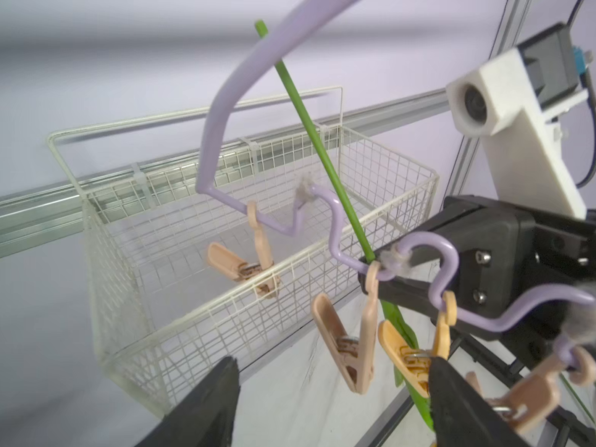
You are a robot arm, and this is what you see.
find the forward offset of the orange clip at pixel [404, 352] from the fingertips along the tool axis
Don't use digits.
three centimetres
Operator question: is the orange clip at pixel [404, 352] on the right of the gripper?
yes
